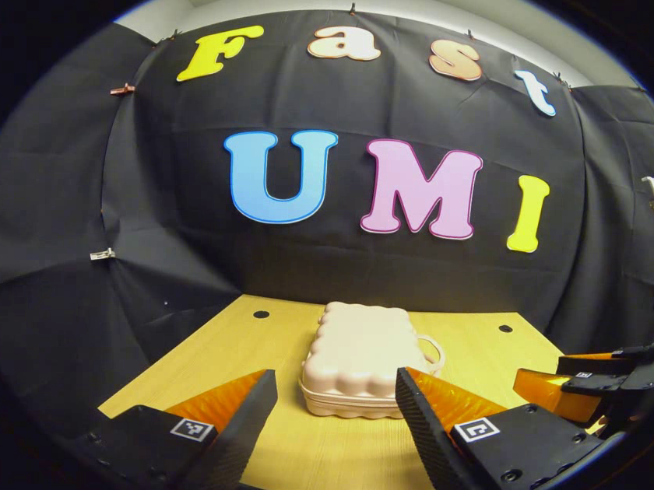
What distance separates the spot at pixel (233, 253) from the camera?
I'd estimate 30 in.
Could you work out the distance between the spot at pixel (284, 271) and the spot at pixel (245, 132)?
Just about 20 in.
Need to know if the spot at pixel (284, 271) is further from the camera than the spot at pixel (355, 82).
yes
